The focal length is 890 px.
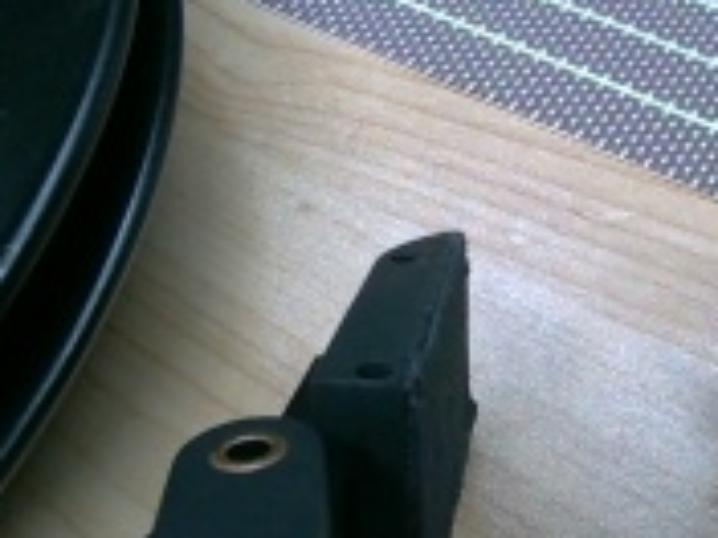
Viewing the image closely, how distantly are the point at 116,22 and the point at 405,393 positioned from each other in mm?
62

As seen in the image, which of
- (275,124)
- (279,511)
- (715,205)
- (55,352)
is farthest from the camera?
(275,124)

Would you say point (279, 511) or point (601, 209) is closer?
point (279, 511)

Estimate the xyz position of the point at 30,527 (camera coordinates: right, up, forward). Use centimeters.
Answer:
(-3.9, -3.2, 11.9)

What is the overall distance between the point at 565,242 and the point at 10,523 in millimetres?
79

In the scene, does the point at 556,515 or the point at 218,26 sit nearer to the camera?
the point at 556,515

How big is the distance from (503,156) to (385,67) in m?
0.028

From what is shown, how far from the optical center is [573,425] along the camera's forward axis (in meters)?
0.111

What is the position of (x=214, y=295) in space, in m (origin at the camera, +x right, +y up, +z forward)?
(-0.019, -0.004, 0.132)

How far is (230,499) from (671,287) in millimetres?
75

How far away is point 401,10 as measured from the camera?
0.514 ft

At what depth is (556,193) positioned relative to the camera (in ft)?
0.427

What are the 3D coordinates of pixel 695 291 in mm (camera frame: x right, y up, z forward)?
(47, -3, 117)

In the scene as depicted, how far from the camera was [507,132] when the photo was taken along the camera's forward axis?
5.45 inches

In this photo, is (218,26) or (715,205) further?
(218,26)

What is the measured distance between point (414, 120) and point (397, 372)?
0.078 metres

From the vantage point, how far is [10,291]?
9.3 centimetres

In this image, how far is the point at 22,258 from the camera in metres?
0.094

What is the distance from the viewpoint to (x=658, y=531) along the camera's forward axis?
0.332 feet

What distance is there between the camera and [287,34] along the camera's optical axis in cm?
15.8

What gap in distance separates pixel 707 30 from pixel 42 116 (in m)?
0.102

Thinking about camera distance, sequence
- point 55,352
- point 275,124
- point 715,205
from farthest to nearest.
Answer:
1. point 275,124
2. point 715,205
3. point 55,352

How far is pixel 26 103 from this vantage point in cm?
11.5
